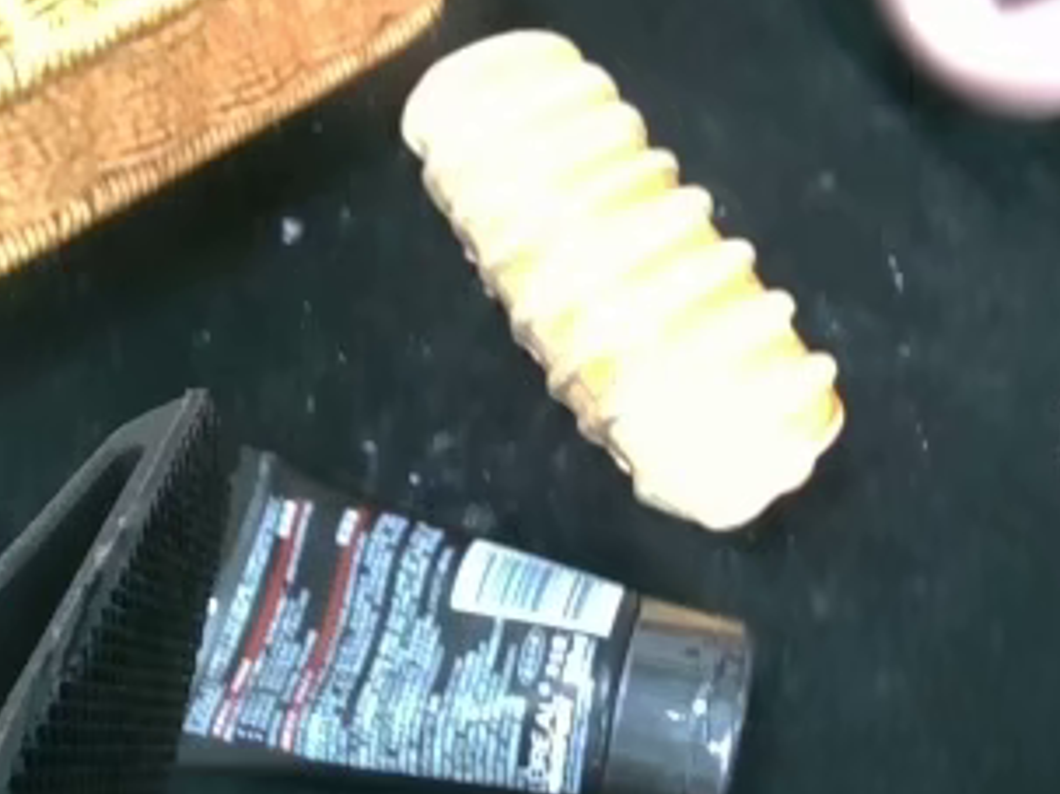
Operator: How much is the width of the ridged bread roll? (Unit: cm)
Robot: 6.2
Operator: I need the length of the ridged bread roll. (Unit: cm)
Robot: 14.6
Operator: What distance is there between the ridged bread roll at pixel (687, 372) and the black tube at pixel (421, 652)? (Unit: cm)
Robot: 9.3
